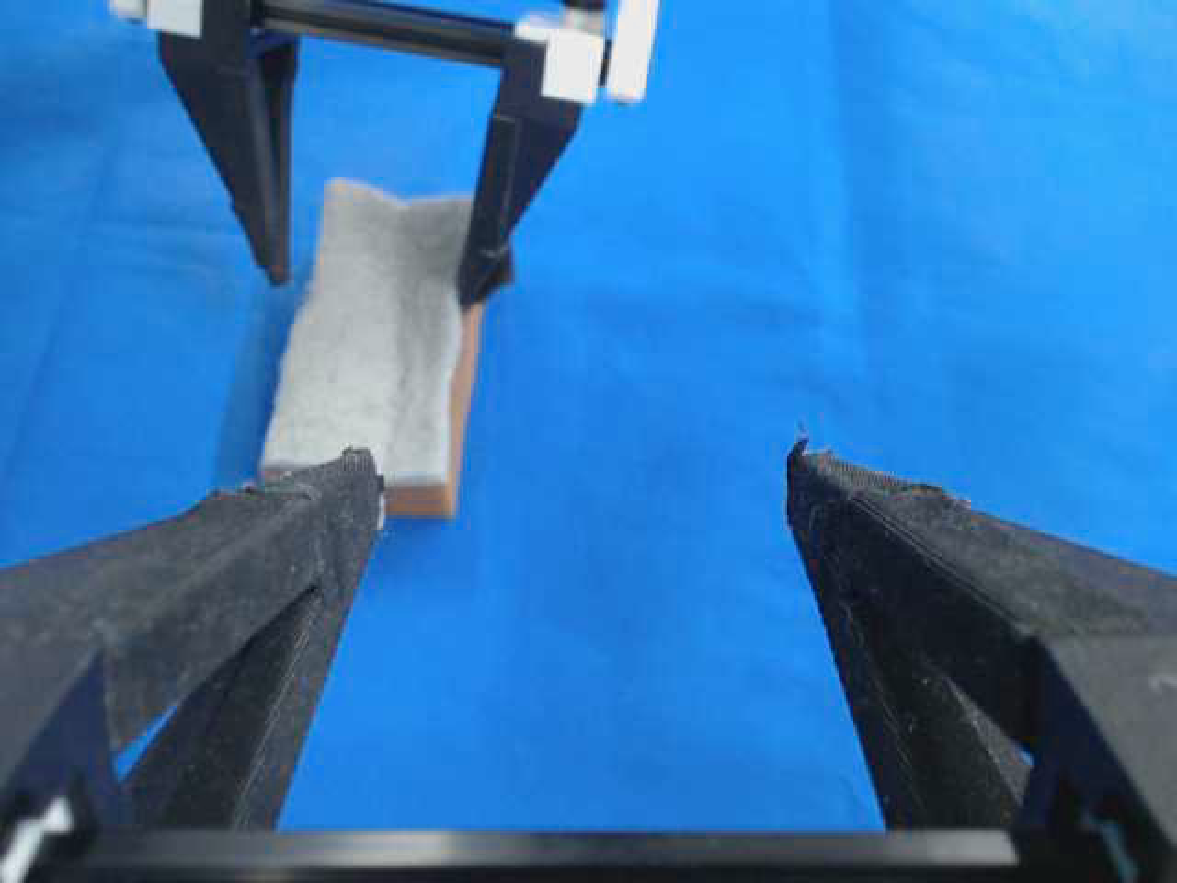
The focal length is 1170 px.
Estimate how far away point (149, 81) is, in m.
0.433
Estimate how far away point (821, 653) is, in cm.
33.1
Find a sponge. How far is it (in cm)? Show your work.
Pixel: (381, 348)
Opposite edges: (291, 334), (474, 362)
Apparent size = sqrt((474 - 291)**2 + (362 - 334)**2) = 185 px
Actual size ~ 5.5 cm
Distance = focal length * actual size / apparent size = 1170 * 5.5 / 185 = 34.8 cm
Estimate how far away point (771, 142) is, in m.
0.427
